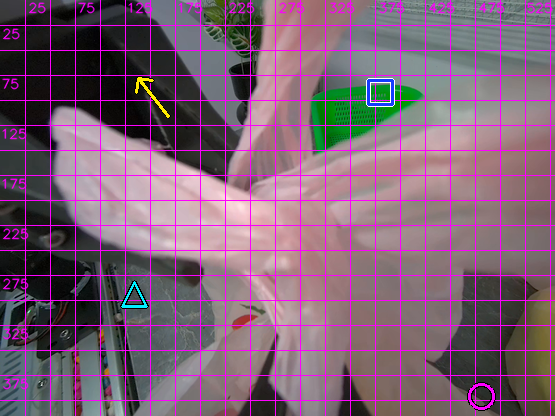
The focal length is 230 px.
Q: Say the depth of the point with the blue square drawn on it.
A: 568 millimetres.
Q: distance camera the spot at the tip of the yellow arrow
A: 85 millimetres.
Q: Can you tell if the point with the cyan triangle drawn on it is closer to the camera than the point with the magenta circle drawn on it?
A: No.
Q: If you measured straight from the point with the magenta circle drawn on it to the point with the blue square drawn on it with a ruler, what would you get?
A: 574 millimetres.
